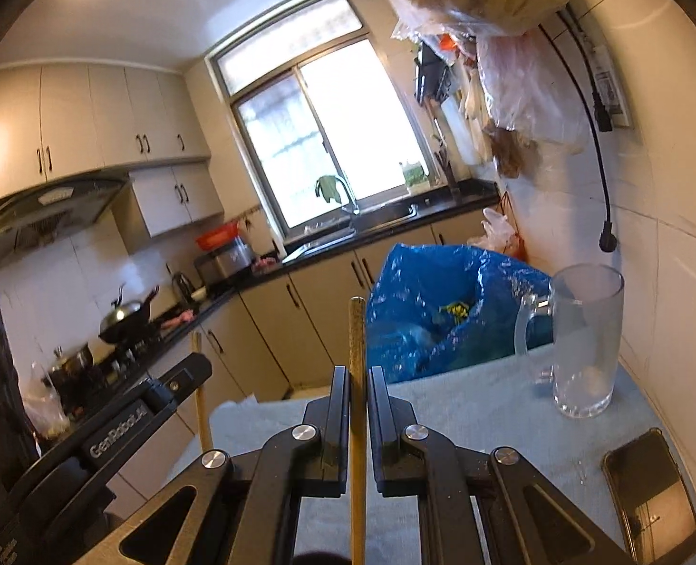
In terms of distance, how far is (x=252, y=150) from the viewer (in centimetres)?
192.9

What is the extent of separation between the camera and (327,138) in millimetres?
1777

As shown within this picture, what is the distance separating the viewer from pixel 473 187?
1430 mm

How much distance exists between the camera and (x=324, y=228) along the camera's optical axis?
74.62 inches

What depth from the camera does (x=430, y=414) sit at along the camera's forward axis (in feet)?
1.105

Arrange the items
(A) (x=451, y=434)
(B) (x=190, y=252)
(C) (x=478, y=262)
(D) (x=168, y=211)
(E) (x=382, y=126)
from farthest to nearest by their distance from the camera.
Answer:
(B) (x=190, y=252) > (E) (x=382, y=126) > (D) (x=168, y=211) > (C) (x=478, y=262) > (A) (x=451, y=434)

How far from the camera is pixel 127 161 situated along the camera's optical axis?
115.0 cm

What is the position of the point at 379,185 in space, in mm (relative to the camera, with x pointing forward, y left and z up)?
(1833, -200, 634)

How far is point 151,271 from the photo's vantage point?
160.1 cm

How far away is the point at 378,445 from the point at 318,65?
2.194m

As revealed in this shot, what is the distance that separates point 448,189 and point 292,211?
1.093 m

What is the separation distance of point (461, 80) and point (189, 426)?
1.658 m

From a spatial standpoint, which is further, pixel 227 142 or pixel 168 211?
pixel 227 142

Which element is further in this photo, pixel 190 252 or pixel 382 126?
pixel 190 252

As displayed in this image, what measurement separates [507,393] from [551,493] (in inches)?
12.74

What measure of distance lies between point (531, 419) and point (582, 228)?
45.4cm

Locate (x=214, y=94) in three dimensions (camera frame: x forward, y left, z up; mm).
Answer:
(1707, 1004, 1435)

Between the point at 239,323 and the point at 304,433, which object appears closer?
the point at 304,433

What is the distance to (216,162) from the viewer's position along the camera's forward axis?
189.5 centimetres

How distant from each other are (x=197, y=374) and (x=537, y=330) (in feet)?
1.748

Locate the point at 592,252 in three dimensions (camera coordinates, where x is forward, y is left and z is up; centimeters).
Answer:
(44.8, -50.6, 7.1)

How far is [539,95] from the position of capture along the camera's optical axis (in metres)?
0.336

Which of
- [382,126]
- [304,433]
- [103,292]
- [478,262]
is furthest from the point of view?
[382,126]
